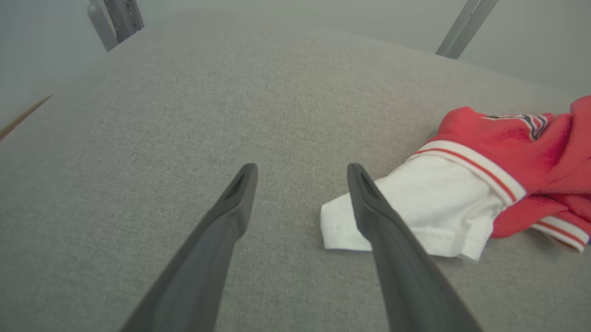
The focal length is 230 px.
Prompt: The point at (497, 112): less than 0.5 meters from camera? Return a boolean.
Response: True

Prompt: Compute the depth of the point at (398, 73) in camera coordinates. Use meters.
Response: 0.307 meters

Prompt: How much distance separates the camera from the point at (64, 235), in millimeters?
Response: 147 millimeters

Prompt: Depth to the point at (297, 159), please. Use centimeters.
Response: 19.9 centimeters

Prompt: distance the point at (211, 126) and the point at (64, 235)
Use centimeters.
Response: 13.2 centimeters

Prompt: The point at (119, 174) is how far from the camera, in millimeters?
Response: 174 millimeters

